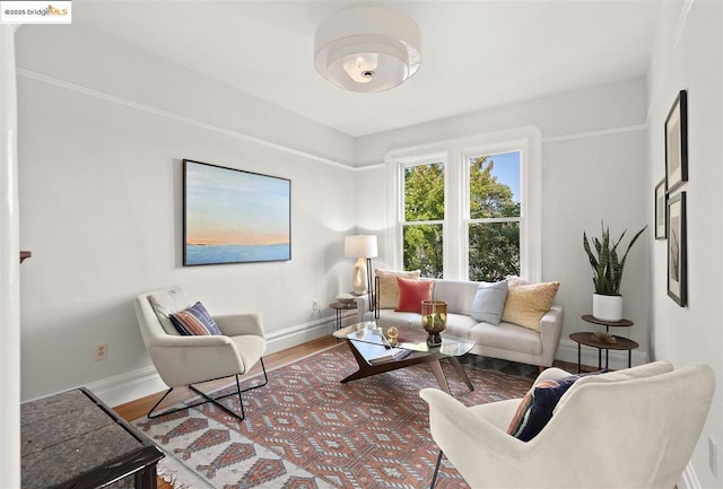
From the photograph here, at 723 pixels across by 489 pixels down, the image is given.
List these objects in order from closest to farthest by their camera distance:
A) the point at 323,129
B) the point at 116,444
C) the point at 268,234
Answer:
1. the point at 116,444
2. the point at 268,234
3. the point at 323,129

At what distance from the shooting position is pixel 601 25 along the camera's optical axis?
258cm

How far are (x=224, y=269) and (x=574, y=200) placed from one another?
11.2 ft

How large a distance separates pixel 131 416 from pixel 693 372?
9.89 ft

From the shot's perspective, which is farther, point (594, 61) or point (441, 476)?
point (594, 61)

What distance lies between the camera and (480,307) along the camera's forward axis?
3566mm

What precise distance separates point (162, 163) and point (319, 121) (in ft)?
6.67

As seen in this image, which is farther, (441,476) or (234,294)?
(234,294)

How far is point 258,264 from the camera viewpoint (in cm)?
379

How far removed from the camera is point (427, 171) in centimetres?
469

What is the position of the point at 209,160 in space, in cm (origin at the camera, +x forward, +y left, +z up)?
(335, 135, 74)

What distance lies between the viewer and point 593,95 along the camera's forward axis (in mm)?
3555

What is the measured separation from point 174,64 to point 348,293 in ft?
10.2

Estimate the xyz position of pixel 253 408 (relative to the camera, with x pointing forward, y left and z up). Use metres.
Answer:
(2.63, 0.76, -1.15)

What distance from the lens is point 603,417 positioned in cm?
106

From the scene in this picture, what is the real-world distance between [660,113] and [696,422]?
2.35 m

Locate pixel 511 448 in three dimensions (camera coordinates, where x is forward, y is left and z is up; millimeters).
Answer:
(1214, -484, -661)

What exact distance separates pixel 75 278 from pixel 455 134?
3.83m

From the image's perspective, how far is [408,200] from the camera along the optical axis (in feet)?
15.9

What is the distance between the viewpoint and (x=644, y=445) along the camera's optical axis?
1081 millimetres

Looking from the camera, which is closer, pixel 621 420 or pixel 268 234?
pixel 621 420

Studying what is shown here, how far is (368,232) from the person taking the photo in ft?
16.6

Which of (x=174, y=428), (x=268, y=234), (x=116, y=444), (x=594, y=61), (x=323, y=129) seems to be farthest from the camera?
(x=323, y=129)
